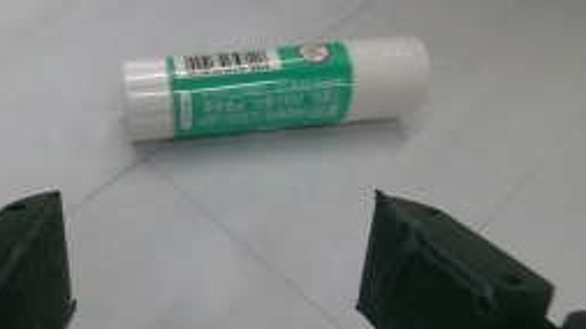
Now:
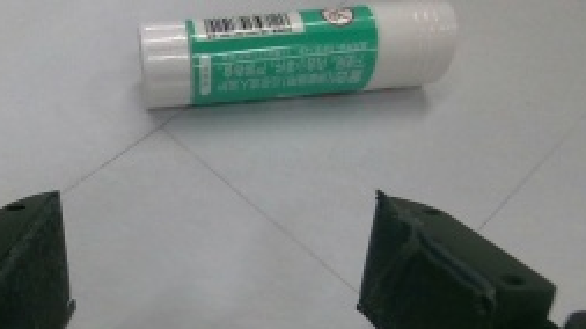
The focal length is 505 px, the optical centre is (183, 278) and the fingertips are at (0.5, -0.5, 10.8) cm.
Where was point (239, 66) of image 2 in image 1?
[219, 101]
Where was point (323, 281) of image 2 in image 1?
[303, 312]
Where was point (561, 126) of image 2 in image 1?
[533, 156]
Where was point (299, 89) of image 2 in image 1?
[279, 122]
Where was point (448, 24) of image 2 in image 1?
[420, 60]
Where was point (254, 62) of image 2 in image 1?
[234, 98]
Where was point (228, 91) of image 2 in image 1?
[209, 125]
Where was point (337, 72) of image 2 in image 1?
[314, 107]
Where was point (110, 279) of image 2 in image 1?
[94, 311]
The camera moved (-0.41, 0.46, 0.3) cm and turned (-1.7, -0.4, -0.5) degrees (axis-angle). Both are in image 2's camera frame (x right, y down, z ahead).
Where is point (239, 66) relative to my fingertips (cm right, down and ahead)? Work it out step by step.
Same point in image 1: (219, 101)
Lens distortion: small, but the point shifts too little to triangulate reliably
Estimated depth ≈ 14.9 cm
Right of the camera = (x - centre x) · depth / focal length = (239 - 183) · 14.9 / 505 = 1.7 cm
Down from the camera = (y - centre y) · depth / focal length = (66 - 278) · 14.9 / 505 = -6.3 cm
Offset = (right, down, depth) - fingertips = (1.7, -6.3, 14.9) - (0.5, -0.5, 10.8) = (1.2, -5.8, 4.1) cm
Between the fingers? no
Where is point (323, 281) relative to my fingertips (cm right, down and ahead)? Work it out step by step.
Same point in image 1: (303, 312)
Lens distortion: small
With the camera's turn undone = (303, 312) rotated by (1.7, 0.4, 0.5) degrees = (306, 298)
Shift in x = 306 - 323 = -17 px
Pixels from centre = 306 - 183 = 123 px
Depth = (focal length · move right - pixels from centre · move ahead) / shift = (505 · (-0.41) - 123 · 0.3) / (-17) = (-207.05 - 36.9) / (-17) = -243.95 / (-17) = 14.3 cm
Right of the camera = (x - centre x) · depth / focal length = (323 - 183) · 14.3 / 505 = 4.0 cm
Down from the camera = (y - centre y) · depth / focal length = (281 - 278) · 14.3 / 505 = 0.1 cm
Offset = (right, down, depth) - fingertips = (4.0, 0.1, 14.3) - (0.5, -0.5, 10.8) = (3.5, 0.6, 3.5) cm
Between the fingers? no
